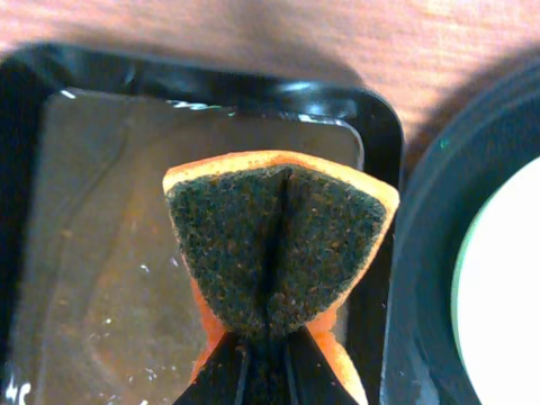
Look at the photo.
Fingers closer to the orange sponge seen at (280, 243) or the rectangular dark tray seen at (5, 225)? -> the orange sponge
